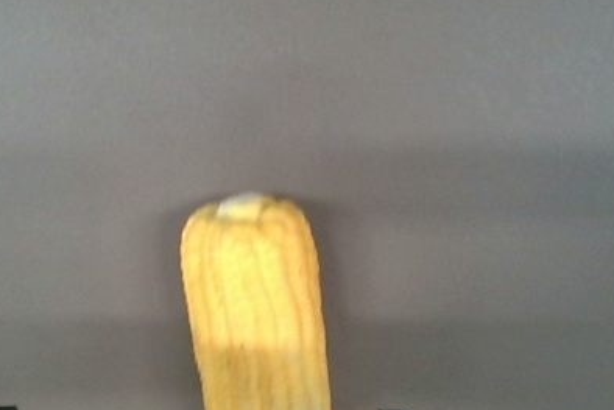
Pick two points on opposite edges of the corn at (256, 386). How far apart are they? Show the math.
Real size ≈ 4.6 cm
Edge pixels: (203, 392), (327, 380)
Apparent size = √((327 − 203)² + (392 − 380)²) = 125 px
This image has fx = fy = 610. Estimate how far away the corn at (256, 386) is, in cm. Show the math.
Distance = focal length × real size / apparent size = 610 × 4.6 / 125 = 22.4 cm
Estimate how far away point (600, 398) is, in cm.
24.9
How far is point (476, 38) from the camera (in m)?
0.229
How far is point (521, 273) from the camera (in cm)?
24.3
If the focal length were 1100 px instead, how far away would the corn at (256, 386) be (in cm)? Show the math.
Distance = focal length × real size / apparent size = 1100 × 4.6 / 125 = 40.5 cm
